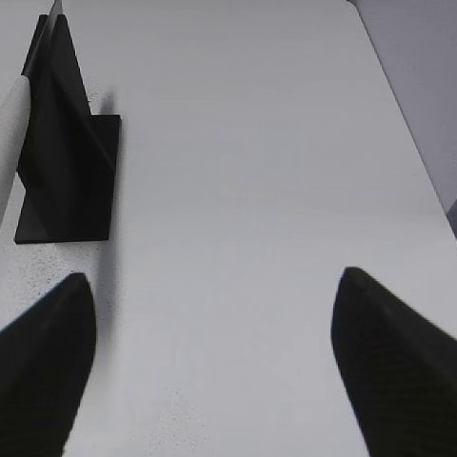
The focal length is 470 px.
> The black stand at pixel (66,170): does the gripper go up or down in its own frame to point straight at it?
down
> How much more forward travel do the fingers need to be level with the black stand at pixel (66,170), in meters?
0.259 meters
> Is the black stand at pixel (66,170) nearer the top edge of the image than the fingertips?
yes
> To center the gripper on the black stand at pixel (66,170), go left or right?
left
